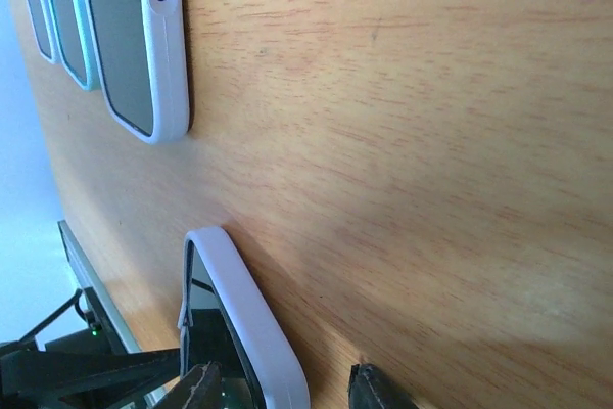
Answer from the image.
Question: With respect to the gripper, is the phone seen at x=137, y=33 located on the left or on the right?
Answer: Left.

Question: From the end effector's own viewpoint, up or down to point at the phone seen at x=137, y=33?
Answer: Up.

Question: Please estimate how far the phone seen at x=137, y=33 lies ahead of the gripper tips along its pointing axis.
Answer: 0.07 metres.

